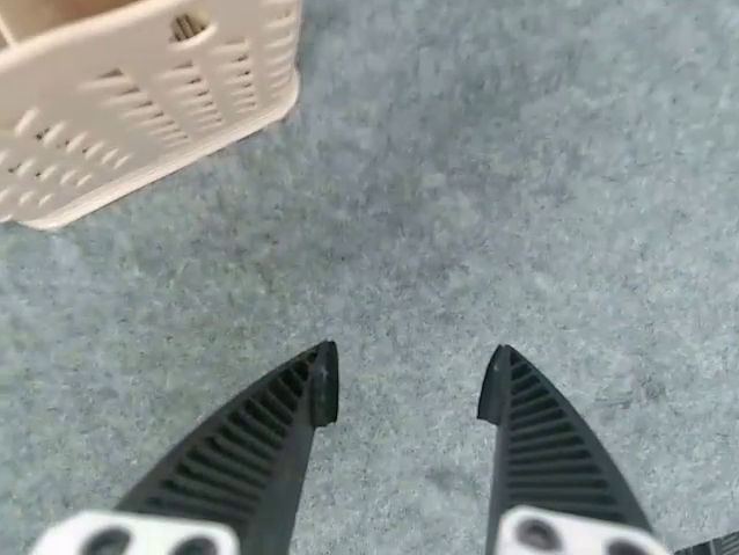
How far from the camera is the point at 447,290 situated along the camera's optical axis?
27.4cm

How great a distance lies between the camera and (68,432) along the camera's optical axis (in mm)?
249

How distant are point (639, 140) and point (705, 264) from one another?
8.1 cm

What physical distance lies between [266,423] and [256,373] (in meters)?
0.162

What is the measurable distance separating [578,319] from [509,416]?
199 mm

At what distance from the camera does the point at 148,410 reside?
0.254m

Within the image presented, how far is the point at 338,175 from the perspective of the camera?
262 mm

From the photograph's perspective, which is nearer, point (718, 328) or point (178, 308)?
point (178, 308)

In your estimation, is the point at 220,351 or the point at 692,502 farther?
the point at 692,502

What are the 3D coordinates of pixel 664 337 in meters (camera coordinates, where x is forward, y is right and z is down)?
(0.294, 0.167, 0.034)

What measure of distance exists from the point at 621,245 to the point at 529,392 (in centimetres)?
20.8

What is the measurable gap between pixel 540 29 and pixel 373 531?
0.278 meters

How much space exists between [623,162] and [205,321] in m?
0.238

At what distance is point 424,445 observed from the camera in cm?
27.6

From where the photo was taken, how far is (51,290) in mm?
244

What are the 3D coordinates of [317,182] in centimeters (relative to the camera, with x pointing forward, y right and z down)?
(26.1, -2.6, -4.7)

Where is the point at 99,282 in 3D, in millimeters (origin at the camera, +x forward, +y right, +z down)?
(247, -126, 2)

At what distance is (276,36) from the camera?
171 millimetres

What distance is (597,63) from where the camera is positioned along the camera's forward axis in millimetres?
282

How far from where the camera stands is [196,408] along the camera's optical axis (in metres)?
0.257
